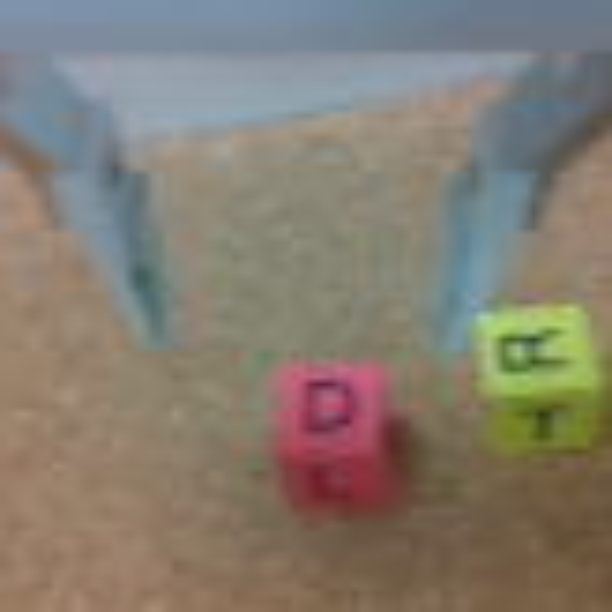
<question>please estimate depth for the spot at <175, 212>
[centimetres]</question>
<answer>37.6cm</answer>
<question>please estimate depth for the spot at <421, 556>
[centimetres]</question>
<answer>24.9cm</answer>
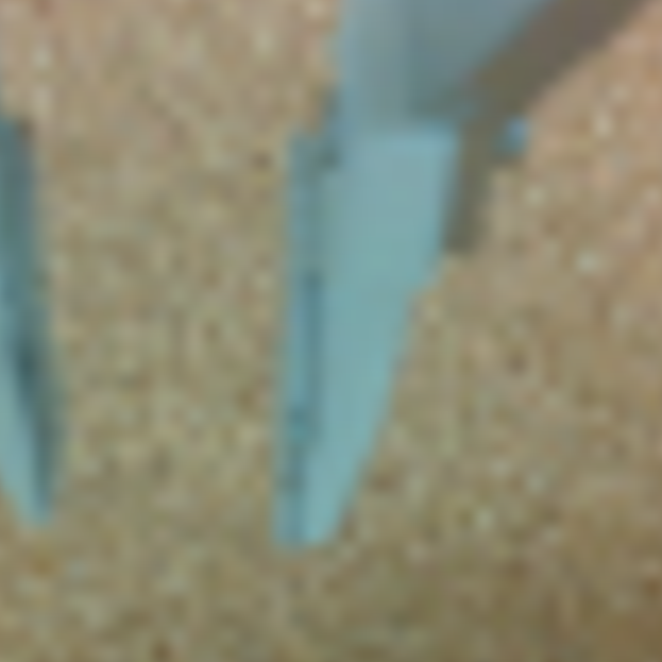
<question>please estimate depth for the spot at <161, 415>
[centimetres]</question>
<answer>31.9cm</answer>
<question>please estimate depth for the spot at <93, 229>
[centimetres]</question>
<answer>34.5cm</answer>
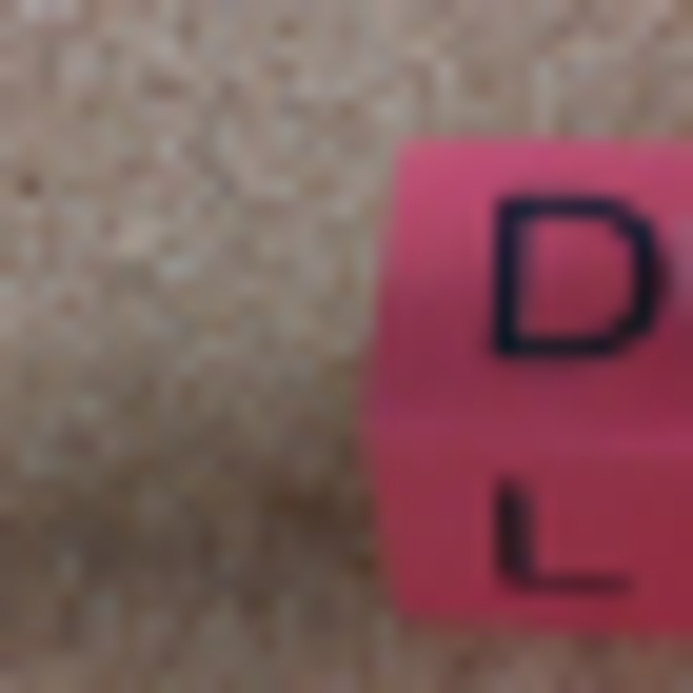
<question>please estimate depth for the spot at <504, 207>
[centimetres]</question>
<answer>19.8cm</answer>
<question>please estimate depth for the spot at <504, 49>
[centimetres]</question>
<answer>25.8cm</answer>
